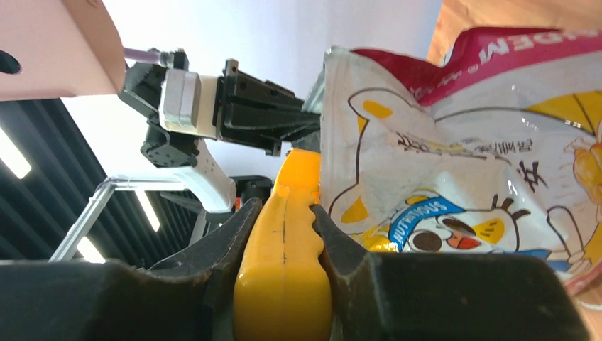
### How much distance separates the camera from the spot at (x=427, y=42)?
700 millimetres

### I need to know which is nearer the camera, the spot at (x=402, y=38) or the spot at (x=424, y=93).
The spot at (x=424, y=93)

### camera to the spot at (x=261, y=28) distance pls
682 millimetres

